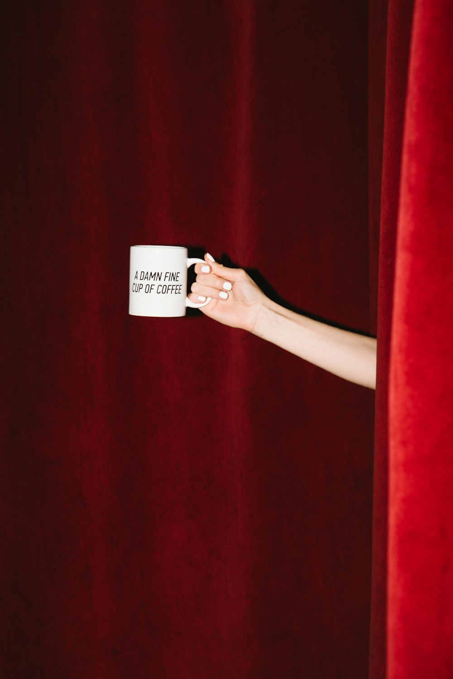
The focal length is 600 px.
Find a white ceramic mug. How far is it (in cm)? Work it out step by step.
Position in the image: (160, 280)
Edge pixels: (157, 245), (162, 315)
Apparent span = sqrt((162 - 157)**2 + (315 - 245)**2) = 70 px
Physical span ~ 10.0 cm
Depth = focal length * physical span / apparent span = 600 * 10.0 / 70 = 85.7 cm
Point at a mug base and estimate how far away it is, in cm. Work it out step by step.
Position in the image: (159, 315)
Edge pixels: (129, 314), (185, 315)
Apparent span = sqrt((185 - 129)**2 + (315 - 314)**2) = 56 px
Physical span ~ 8.0 cm
Depth = focal length * physical span / apparent span = 600 * 8.0 / 56 = 85.7 cm
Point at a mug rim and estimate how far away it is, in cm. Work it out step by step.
Position in the image: (161, 246)
Edge pixels: (130, 246), (186, 248)
Apparent span = sqrt((186 - 130)**2 + (248 - 246)**2) = 56 px
Physical span ~ 7.9 cm
Depth = focal length * physical span / apparent span = 600 * 7.9 / 56 = 84.6 cm
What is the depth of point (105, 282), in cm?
104.8
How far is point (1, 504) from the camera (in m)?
1.07
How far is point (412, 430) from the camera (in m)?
0.58
